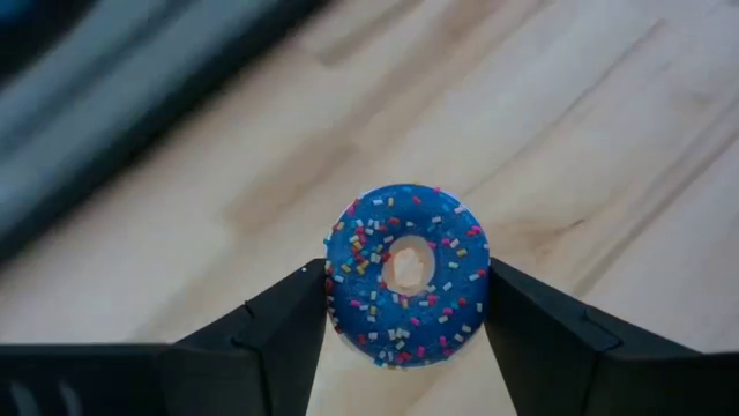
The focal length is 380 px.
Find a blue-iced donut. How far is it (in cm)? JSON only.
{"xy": [409, 324], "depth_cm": 9.1}
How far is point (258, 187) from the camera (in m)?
0.202
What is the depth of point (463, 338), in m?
0.091
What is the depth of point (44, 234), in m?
0.217
